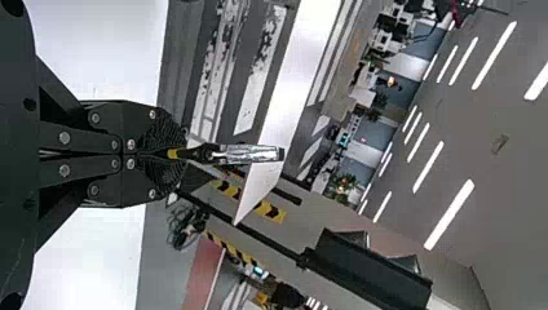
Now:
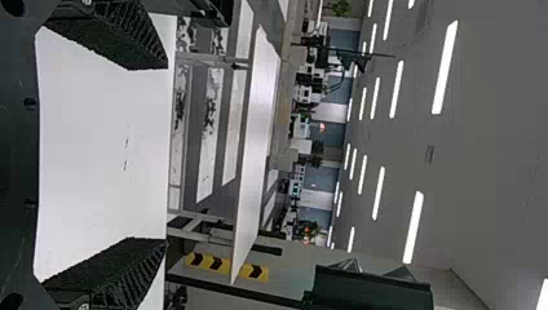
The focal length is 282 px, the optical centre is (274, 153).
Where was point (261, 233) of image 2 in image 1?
[287, 177]
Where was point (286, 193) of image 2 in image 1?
[333, 140]
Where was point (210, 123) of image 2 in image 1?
[261, 58]
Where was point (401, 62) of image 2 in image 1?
[512, 24]
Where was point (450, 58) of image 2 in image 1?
out of view
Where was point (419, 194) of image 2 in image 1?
[469, 183]
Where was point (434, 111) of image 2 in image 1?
[528, 97]
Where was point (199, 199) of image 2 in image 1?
[237, 132]
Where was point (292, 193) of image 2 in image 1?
[339, 142]
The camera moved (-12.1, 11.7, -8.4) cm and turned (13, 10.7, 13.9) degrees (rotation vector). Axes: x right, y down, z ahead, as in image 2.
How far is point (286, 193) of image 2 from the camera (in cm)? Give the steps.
In image 1: (333, 140)
Lens distortion: small
With the camera's turn undone = (333, 140) rotated by (-13, -10.7, -13.9) degrees = (283, 196)
Shift in x = 283 - 286 = -3 px, too small to triangulate
Depth by eye ≈ 1171.0 cm
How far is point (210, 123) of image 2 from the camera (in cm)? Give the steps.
In image 1: (261, 58)
Lens distortion: small
With the camera's turn undone = (261, 58) rotated by (-13, -10.7, -13.9) degrees = (195, 135)
Shift in x = 195 - 210 = -15 px
Pixels from centre = 195 - 274 = -79 px
Depth = (focal length * move right - pixels from centre * move ahead) / shift = (282 * (-12.1) - (-79) * (-8.4)) / (-15) = (-3412.2 - 663.6) / (-15) = -4075.8 / (-15) = 271.7 cm
